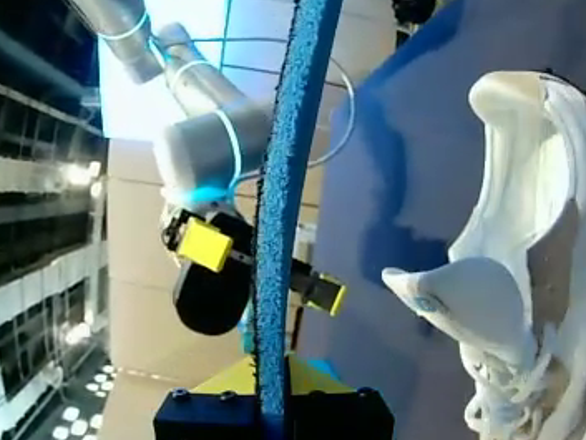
Which one is more distant from the lens: the spot at pixel (367, 244) or the spot at pixel (17, 296)? Answer in a sentence.
In terms of distance to the camera, between the spot at pixel (367, 244) and the spot at pixel (17, 296) the larger belongs to the spot at pixel (17, 296).
Is the spot at pixel (186, 417) more in the foreground than the spot at pixel (34, 25)? (yes/no)
yes
From where this photo was taken, how far away is the spot at pixel (62, 229)? Answer in a sentence.
The photo places the spot at pixel (62, 229) at a depth of 17.7 ft.
Given 30 ft, is the spot at pixel (50, 258) nearer the camera than that? (yes/no)
yes
What's the distance to the spot at pixel (100, 337) from the camera position? Answer in a sentence.
The range from the camera to the spot at pixel (100, 337) is 20.9 ft.
How much distance lies between the spot at pixel (186, 417) and the spot at pixel (62, 229), point to point? Answer in a sentence.
The estimated distance from the spot at pixel (62, 229) to the spot at pixel (186, 417) is 22.2 ft.
